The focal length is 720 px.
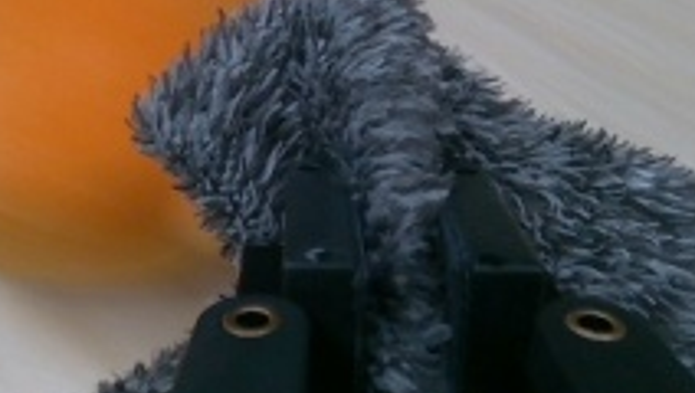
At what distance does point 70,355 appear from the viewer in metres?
0.204

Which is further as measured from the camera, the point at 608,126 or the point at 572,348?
the point at 608,126

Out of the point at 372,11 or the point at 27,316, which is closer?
the point at 372,11

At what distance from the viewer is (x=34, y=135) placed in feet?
0.470

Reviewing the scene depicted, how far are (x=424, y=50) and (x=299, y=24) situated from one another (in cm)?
2.0

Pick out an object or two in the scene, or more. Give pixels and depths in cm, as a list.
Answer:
- grey fuzzy cloth (604, 237): 10.1 cm

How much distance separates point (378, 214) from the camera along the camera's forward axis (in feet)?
0.292

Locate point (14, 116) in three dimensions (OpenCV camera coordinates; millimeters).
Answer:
(-70, -17, 145)

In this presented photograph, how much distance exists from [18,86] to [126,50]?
0.025 meters

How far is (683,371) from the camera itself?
0.207ft

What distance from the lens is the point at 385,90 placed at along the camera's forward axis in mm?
98

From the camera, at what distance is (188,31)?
0.144 metres

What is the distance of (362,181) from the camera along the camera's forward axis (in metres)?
0.092

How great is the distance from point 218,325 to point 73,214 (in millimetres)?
92

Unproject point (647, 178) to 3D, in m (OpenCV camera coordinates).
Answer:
(0.042, -0.003, 0.103)

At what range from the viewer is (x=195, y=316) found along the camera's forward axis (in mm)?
208

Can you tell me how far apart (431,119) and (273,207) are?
25 millimetres

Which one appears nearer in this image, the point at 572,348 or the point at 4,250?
the point at 572,348
